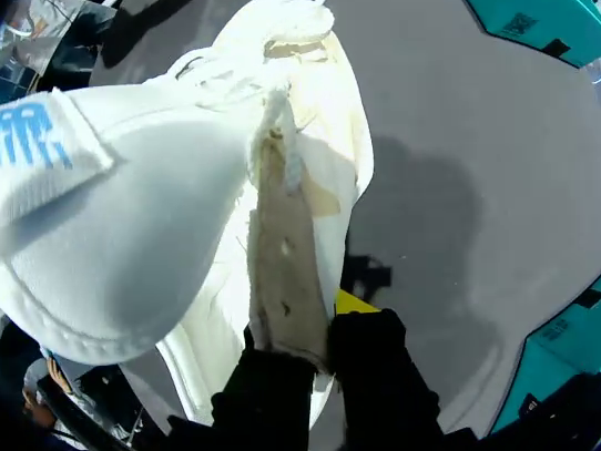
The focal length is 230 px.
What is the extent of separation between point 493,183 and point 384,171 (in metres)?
0.118

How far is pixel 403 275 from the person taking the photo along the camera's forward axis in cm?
18.8

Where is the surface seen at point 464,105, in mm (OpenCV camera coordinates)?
(157, -114, 165)

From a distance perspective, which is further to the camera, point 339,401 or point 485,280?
point 339,401

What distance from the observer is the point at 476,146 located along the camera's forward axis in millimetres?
168

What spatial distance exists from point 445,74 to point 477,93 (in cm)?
4.1

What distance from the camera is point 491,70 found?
0.502ft

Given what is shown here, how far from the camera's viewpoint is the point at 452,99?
6.56 inches

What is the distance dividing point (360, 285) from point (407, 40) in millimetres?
248

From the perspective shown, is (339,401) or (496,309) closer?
(496,309)

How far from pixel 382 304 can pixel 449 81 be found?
0.226 meters

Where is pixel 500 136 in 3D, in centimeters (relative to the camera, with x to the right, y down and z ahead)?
(20.2, -8.6, 16.1)

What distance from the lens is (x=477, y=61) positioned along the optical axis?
0.509 feet

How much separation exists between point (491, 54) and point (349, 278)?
306 mm

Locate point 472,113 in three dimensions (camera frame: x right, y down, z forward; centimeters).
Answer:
(16.7, -10.7, 16.5)

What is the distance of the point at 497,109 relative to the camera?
0.158 meters

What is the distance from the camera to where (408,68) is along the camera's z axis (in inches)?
6.69

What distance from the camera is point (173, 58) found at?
20.1cm

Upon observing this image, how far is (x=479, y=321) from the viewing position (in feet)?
0.587

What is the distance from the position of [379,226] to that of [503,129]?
0.176m
